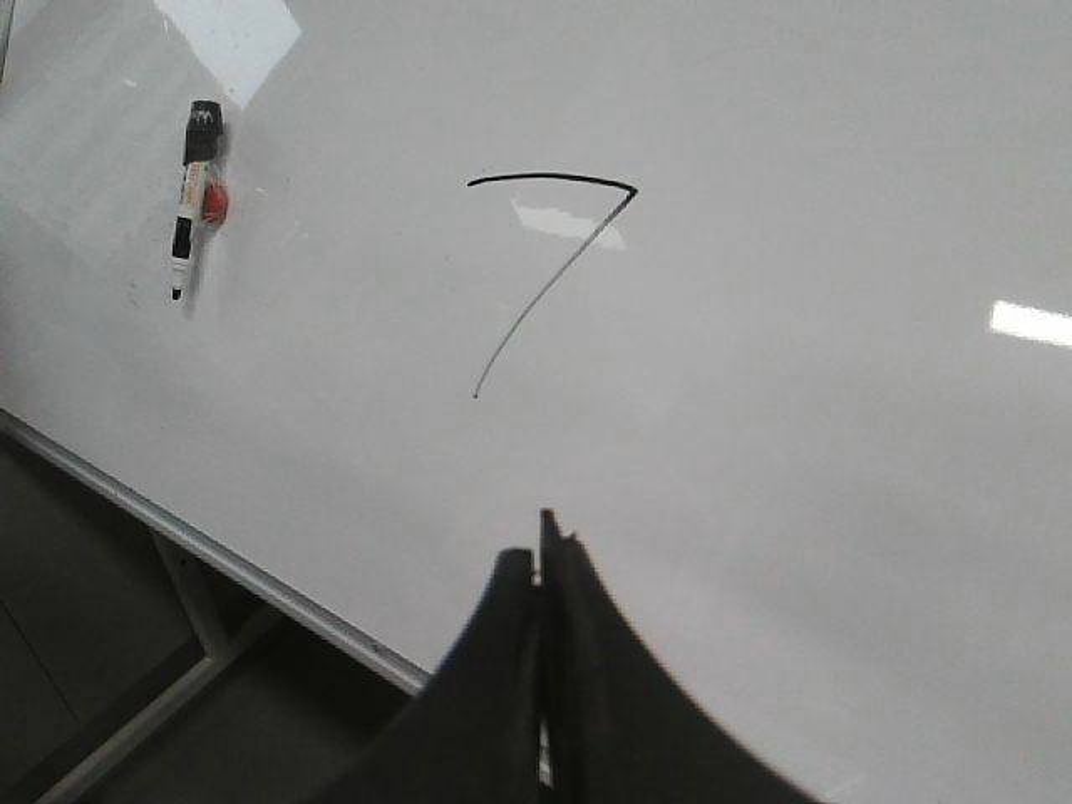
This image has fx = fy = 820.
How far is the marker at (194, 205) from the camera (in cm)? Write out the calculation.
True span ≈ 13.3 cm
Edges: (186, 281), (207, 100)
Span in pixels = sqrt((207 - 186)^2 + (281 - 100)^2) = 182 px
Distance = focal length * true span / span in pixels = 820 * 13.3 / 182 = 59.9 cm
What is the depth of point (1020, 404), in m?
0.335
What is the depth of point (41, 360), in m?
0.724
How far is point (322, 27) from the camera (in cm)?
55.1
